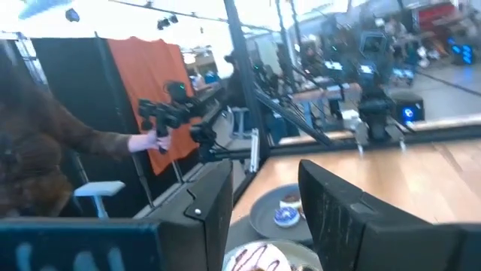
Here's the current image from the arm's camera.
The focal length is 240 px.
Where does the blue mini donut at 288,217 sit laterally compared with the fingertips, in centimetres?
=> Right by 8.1 cm
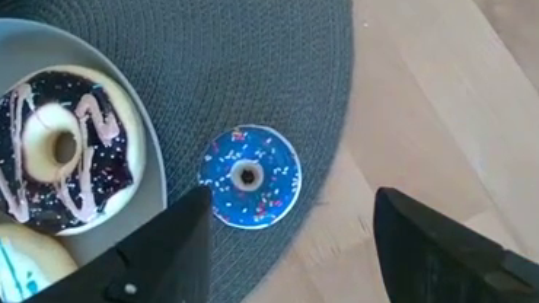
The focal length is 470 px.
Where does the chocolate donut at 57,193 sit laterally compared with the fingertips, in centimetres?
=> Left by 10.2 cm
